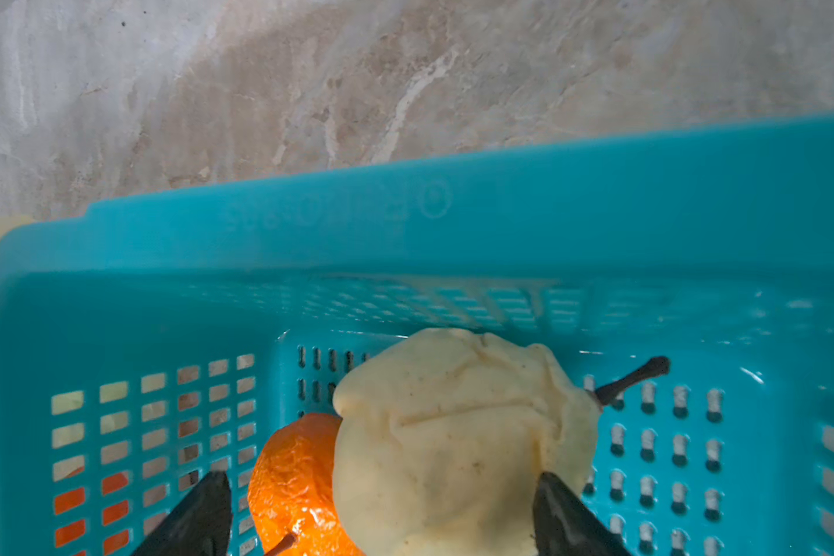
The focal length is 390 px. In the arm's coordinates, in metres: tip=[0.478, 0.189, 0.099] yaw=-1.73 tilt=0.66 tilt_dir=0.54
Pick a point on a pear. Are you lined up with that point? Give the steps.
Pear: pixel (448, 452)
Going straight down, the gripper lands at: (397, 472)
Error right in the image ≈ 0.013 m
Error up in the image ≈ 0.006 m
Image right, in the arm's axes = (cos(yaw), sin(yaw)) = (cos(-1.73), sin(-1.73)) = (-0.159, -0.987)
Image up, in the arm's axes = (-sin(yaw), cos(yaw)) = (0.987, -0.159)
Move = error right × image right + error up × image up = 0.013 × (-0.159, -0.987) + 0.006 × (0.987, -0.159) = (0.004, -0.014) m
Target = tip + move = (0.478, 0.189) + (0.004, -0.014) = (0.482, 0.175) m
Distance to move = √(0.004² + (-0.014)²) = 0.015 m
Lined up (within 0.02 m)? 0.015 < 0.02, so yes
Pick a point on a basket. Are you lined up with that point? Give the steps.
Basket: pixel (448, 222)
Going straight down, the gripper lands at: (397, 472)
Error right in the image ≈ 0.025 m
Error up in the image ≈ 0.056 m
Image right, in the arm's axes = (cos(yaw), sin(yaw)) = (cos(-1.73), sin(-1.73)) = (-0.159, -0.987)
Image up, in the arm's axes = (-sin(yaw), cos(yaw)) = (0.987, -0.159)
Move = error right × image right + error up × image up = 0.025 × (-0.159, -0.987) + 0.056 × (0.987, -0.159) = (0.051, -0.034) m
Target = tip + move = (0.478, 0.189) + (0.051, -0.034) = (0.529, 0.155) m
Distance to move = √(0.051² + (-0.034)²) = 0.061 m
Lined up (within 0.02 m)? 0.061 ≥ 0.02, so no
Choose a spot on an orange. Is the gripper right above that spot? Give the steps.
Orange: pixel (295, 495)
Going straight down, the gripper lands at: (397, 472)
Error right in the image ≈ -0.050 m
Error up in the image ≈ -0.027 m
Image right, in the arm's axes = (cos(yaw), sin(yaw)) = (cos(-1.73), sin(-1.73)) = (-0.159, -0.987)
Image up, in the arm's axes = (-sin(yaw), cos(yaw)) = (0.987, -0.159)
Move = error right × image right + error up × image up = -0.050 × (-0.159, -0.987) + (-0.027) × (0.987, -0.159) = (-0.019, 0.054) m
Target = tip + move = (0.478, 0.189) + (-0.019, 0.054) = (0.459, 0.243) m
Distance to move = √((-0.019)² + 0.054²) = 0.057 m
Lined up (within 0.02 m)? 0.057 ≥ 0.02, so no
